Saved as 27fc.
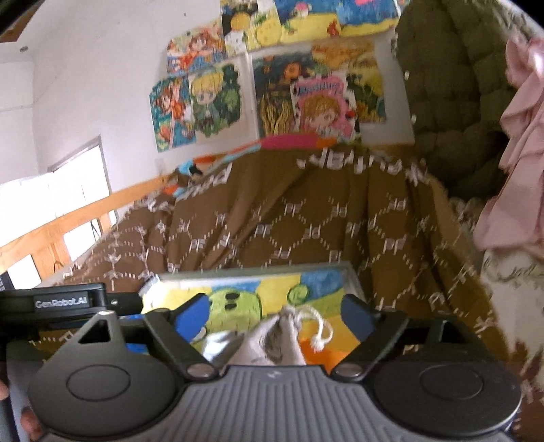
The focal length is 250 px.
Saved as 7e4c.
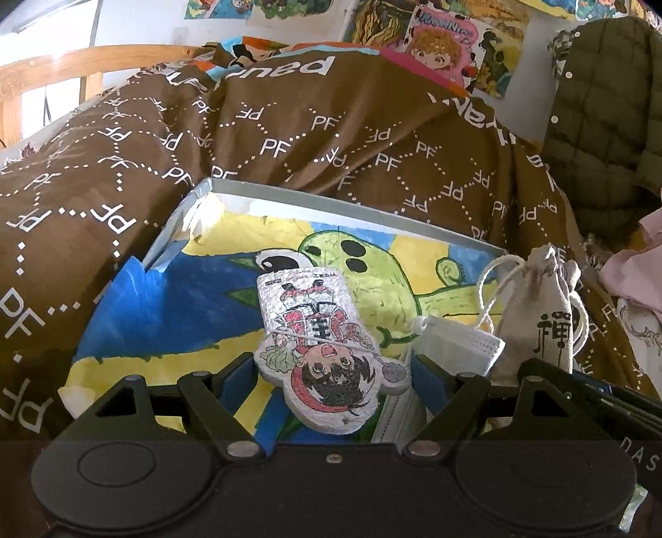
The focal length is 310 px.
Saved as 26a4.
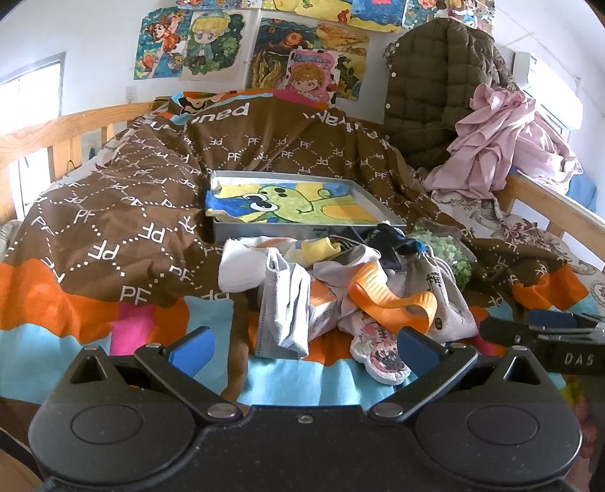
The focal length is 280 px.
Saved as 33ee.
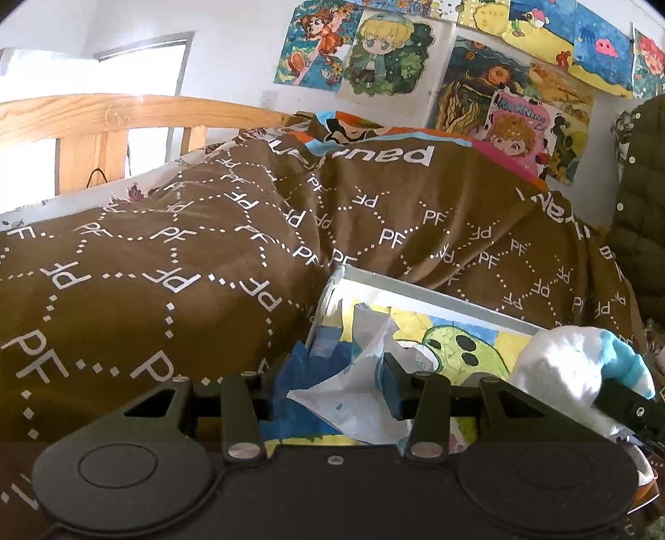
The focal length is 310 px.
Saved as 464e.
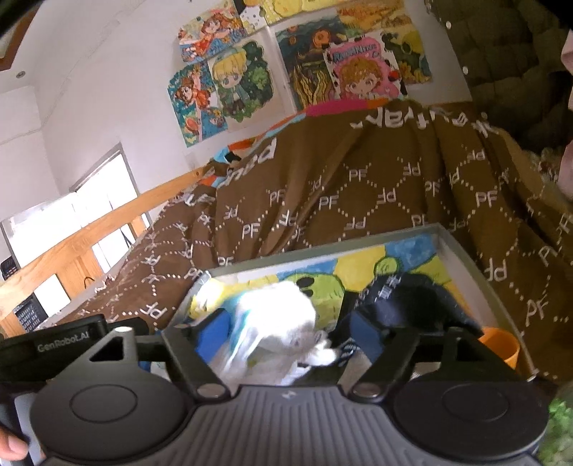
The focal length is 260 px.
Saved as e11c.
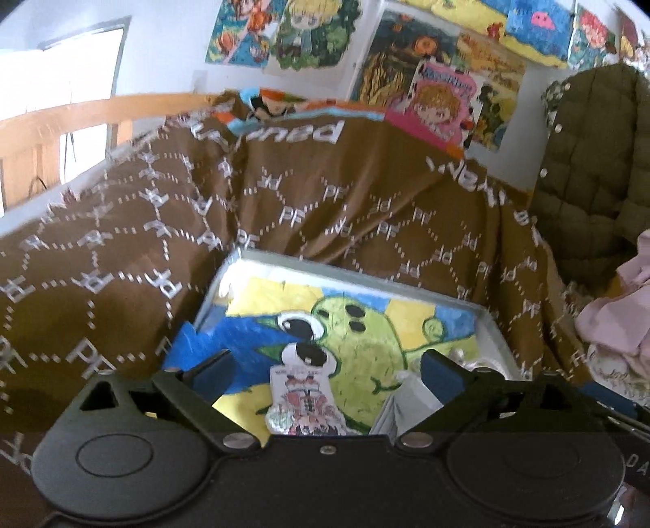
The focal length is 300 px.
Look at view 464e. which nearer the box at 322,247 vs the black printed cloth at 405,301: black printed cloth
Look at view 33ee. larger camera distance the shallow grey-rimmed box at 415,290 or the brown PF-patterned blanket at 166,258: shallow grey-rimmed box
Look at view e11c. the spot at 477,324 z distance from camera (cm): 39.5
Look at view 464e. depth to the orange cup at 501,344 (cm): 13.6
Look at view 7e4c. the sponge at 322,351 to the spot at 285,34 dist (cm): 98.0
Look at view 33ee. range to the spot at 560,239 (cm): 44.3
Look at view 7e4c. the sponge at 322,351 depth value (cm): 13.9
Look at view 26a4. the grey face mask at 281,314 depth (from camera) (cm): 21.1
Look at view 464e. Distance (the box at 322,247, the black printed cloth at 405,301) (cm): 21.1
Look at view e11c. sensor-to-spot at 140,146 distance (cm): 42.0
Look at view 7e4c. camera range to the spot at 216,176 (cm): 32.4
